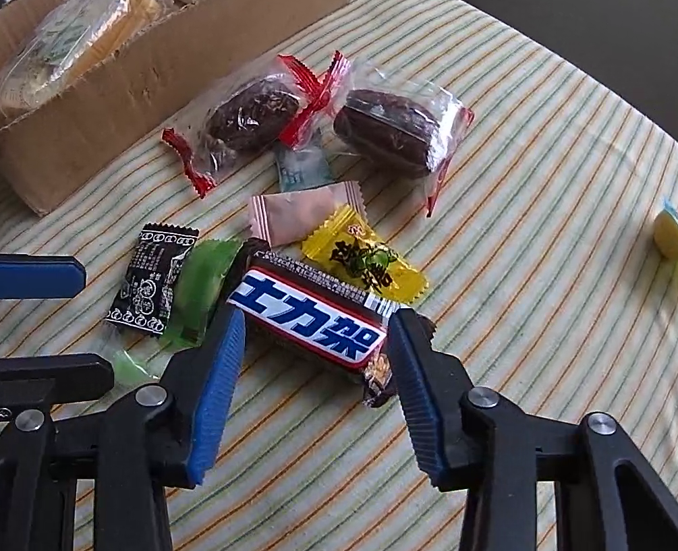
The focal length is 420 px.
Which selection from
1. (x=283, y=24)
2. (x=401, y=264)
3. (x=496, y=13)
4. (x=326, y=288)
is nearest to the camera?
(x=326, y=288)

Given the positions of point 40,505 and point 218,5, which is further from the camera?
point 218,5

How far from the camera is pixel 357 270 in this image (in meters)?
0.159

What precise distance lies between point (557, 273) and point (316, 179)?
11.5 cm

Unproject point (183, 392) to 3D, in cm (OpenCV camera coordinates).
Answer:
(-3.2, 2.6, 8.2)

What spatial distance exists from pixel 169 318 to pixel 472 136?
165mm

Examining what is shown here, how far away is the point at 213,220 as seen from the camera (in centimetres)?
17.6

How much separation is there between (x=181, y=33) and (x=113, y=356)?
0.480 ft

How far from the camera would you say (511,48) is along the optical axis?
225 mm

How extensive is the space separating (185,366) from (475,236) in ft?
0.429

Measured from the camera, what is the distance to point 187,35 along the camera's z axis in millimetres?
163

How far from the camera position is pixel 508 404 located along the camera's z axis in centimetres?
7.9

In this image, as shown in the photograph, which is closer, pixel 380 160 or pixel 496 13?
pixel 380 160

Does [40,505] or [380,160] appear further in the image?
[380,160]

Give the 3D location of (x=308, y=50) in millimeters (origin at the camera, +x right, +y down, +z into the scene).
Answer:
(-17, -133, 222)

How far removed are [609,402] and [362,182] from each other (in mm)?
148

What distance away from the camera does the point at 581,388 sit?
0.146 m

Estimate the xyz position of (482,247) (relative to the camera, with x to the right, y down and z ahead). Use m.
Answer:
(0.062, -0.011, 0.171)

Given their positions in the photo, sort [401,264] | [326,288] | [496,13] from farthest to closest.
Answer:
[496,13]
[401,264]
[326,288]

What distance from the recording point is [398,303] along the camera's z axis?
5.88 inches

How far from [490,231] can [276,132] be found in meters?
0.108

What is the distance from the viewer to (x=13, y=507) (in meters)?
0.044

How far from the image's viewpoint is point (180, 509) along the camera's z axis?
128mm
